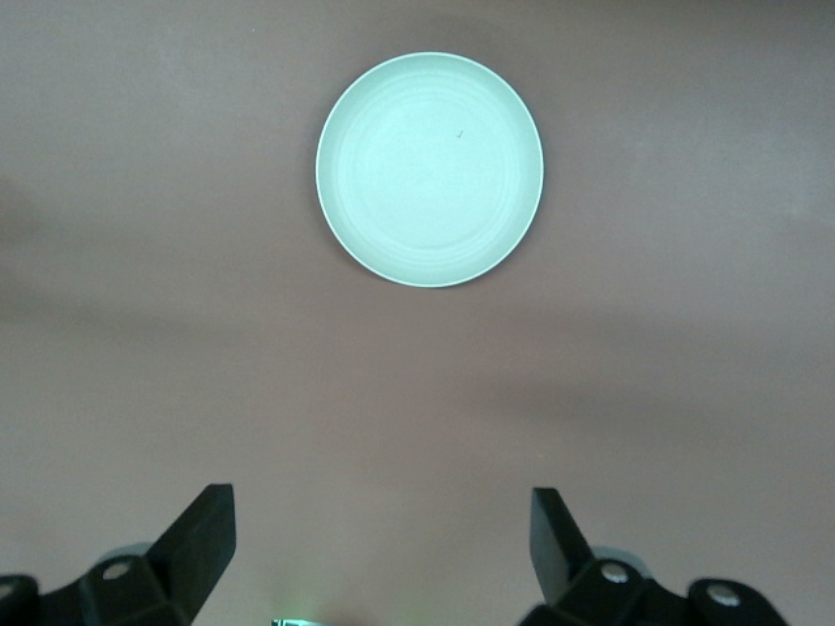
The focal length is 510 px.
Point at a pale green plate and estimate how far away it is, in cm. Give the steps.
Position in the image: (431, 153)
Edge pixels: (348, 251), (511, 88)
Size in pixels = √((511 - 348)² + (251 - 88)²) = 231 px
Real size ≈ 22.9 cm
Depth = focal length × real size / size in pixels = 510 × 22.9 / 231 = 50.6 cm
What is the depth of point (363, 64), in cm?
49.8
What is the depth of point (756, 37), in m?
0.492
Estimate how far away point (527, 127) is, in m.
0.500
